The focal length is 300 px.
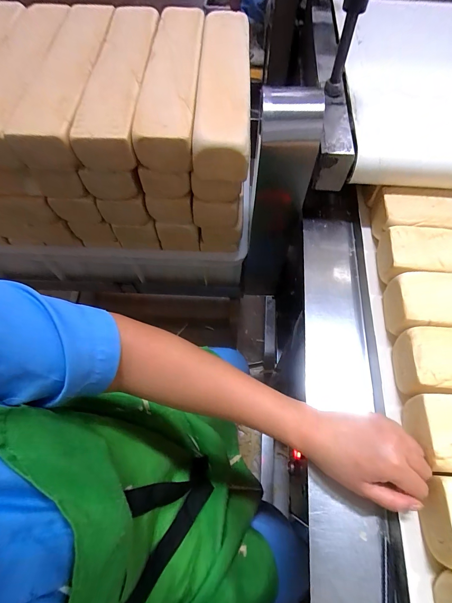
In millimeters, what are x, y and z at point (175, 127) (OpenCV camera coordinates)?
(-64, -219, 399)

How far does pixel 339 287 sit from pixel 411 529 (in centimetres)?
29.2

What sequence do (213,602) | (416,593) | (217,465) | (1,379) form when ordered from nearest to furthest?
(1,379)
(416,593)
(213,602)
(217,465)

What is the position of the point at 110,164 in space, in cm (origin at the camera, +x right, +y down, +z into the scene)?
(-15.9, -18.7, 43.4)

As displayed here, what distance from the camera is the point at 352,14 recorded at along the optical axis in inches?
15.36

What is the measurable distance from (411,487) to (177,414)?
364 millimetres

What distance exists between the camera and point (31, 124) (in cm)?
40.7

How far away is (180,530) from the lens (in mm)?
419

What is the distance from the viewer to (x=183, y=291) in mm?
717

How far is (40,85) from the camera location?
1.544 feet

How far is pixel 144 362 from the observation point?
0.990 feet

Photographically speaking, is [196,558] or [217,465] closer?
[196,558]

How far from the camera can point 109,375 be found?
0.947ft

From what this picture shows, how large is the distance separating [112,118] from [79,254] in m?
0.296

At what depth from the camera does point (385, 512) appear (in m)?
0.289

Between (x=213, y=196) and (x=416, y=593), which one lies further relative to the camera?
(x=213, y=196)

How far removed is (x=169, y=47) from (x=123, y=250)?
1.160 feet

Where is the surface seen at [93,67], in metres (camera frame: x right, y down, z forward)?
(-0.192, -0.338, 0.466)

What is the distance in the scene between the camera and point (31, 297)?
258 mm

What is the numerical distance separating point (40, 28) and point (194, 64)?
10.65 inches

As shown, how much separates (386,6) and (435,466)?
87.4 cm

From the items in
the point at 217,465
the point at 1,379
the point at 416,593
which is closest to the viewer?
the point at 1,379

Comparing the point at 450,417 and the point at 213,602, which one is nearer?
the point at 450,417
